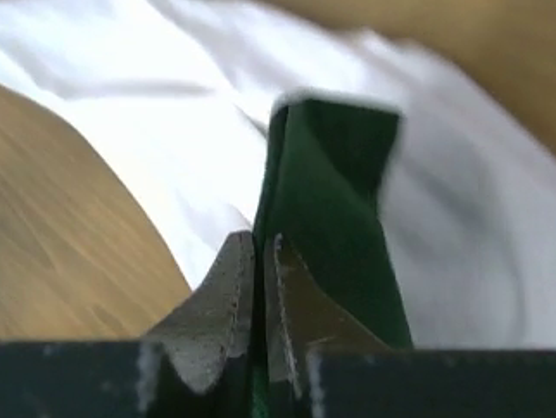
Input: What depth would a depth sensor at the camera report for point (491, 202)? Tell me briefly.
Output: Looks like 25.5 centimetres.
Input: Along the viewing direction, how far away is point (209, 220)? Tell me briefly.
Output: The depth is 33.4 centimetres.
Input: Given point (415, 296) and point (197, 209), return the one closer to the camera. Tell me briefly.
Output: Point (415, 296) is in front.
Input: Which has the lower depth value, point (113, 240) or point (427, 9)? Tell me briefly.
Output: Point (427, 9), it seems.
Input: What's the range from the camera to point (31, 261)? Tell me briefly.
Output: Roughly 49.3 centimetres from the viewpoint.
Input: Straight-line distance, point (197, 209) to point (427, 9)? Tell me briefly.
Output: ~14.5 centimetres
